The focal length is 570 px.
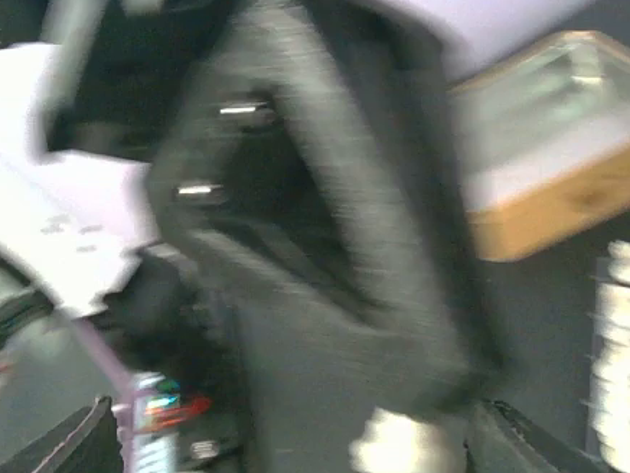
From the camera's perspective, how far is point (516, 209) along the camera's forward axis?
0.44 meters

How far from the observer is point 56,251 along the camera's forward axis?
0.42 m

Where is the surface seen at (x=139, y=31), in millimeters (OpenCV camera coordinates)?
(-39, -45, 122)

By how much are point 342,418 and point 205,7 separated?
0.38 metres

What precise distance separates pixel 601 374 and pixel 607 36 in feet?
1.35

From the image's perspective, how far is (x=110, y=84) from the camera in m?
0.13

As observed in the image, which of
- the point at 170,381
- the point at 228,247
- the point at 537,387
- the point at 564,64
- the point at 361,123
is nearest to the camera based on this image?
the point at 361,123

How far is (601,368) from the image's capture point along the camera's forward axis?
13.94 inches

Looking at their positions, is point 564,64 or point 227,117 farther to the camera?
point 564,64

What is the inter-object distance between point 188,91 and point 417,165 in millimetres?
65

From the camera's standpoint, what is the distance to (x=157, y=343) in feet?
1.51

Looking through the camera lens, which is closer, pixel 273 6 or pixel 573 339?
pixel 273 6

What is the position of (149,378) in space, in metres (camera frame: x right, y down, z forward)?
(-0.175, 0.150, 0.584)

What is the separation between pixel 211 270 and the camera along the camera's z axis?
121mm

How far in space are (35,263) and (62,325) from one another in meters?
0.41

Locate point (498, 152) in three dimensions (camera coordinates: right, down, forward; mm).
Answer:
(183, -85, 578)

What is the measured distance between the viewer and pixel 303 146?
12.2cm

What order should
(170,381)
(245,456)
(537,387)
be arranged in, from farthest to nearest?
(170,381) → (245,456) → (537,387)

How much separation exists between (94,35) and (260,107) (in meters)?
0.04

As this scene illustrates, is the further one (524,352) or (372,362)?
(524,352)

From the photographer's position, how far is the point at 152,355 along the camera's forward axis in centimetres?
46.6

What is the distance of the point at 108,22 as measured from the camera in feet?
0.39

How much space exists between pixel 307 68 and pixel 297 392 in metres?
0.41
